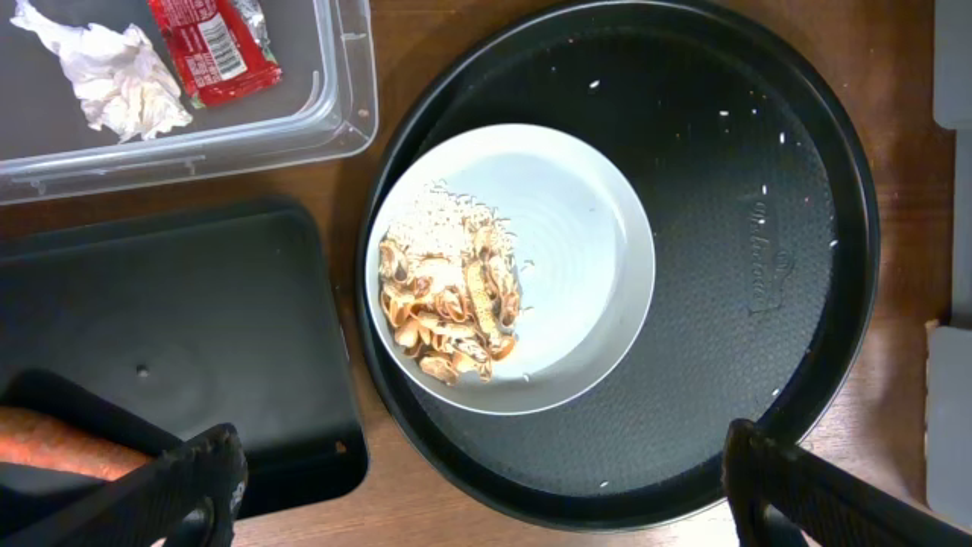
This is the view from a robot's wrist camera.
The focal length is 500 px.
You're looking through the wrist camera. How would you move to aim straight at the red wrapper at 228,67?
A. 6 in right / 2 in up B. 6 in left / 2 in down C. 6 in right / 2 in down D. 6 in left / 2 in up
D.
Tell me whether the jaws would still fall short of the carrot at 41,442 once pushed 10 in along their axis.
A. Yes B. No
B.
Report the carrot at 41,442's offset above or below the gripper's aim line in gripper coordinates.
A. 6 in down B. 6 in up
A.
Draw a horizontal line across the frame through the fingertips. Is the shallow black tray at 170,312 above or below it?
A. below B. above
B.
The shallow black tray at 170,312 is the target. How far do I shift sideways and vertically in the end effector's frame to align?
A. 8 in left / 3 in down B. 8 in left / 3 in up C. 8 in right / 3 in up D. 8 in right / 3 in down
A.
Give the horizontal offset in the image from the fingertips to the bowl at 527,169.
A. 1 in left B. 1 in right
B.
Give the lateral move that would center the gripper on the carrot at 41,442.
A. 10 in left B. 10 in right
A.
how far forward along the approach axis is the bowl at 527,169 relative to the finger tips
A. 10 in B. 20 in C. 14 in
A.
